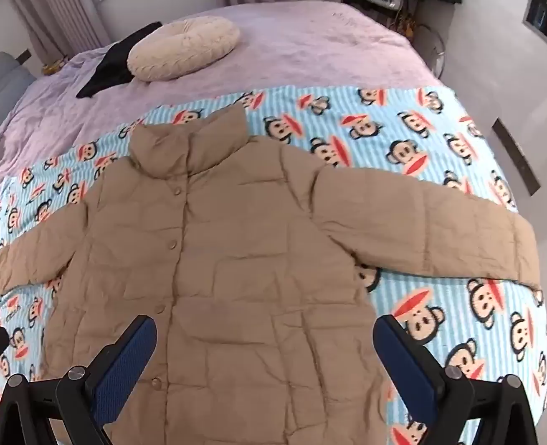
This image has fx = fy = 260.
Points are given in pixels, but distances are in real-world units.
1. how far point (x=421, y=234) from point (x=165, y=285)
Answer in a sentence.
The actual distance between point (x=421, y=234) and point (x=165, y=285) is close to 0.375 meters.
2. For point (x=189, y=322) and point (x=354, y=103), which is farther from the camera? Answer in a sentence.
Depth comparison of point (x=189, y=322) and point (x=354, y=103): the farther is point (x=354, y=103).
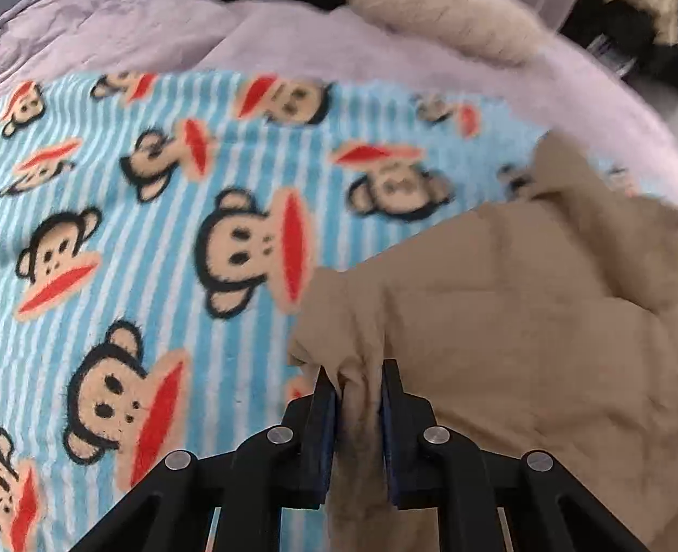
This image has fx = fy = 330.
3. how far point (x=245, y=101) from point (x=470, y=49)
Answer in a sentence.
The actual distance between point (x=245, y=101) and point (x=470, y=49) is close to 0.360 meters.
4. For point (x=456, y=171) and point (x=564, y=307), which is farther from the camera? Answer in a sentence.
Depth comparison of point (x=456, y=171) and point (x=564, y=307): the farther is point (x=456, y=171).
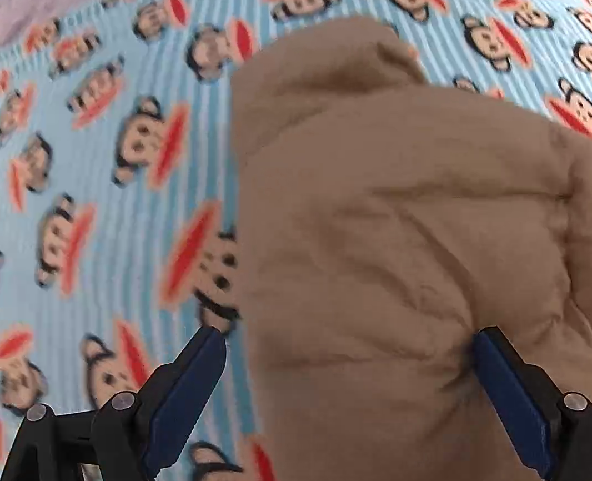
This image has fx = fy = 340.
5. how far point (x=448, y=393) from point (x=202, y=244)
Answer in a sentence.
The actual distance between point (x=448, y=393) and point (x=202, y=244) is close to 0.180 meters.
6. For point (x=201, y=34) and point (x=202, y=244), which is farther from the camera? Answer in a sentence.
Depth comparison of point (x=201, y=34) and point (x=202, y=244): the farther is point (x=201, y=34).
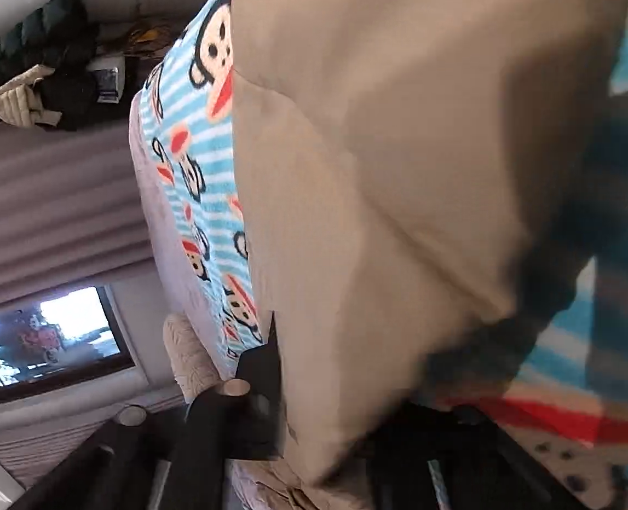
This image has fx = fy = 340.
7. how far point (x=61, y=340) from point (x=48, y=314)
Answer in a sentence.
The actual distance between point (x=61, y=340) and point (x=48, y=314) is close to 0.213 meters.
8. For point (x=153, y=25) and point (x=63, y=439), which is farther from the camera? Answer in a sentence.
Depth comparison of point (x=153, y=25) and point (x=63, y=439): the farther is point (x=63, y=439).
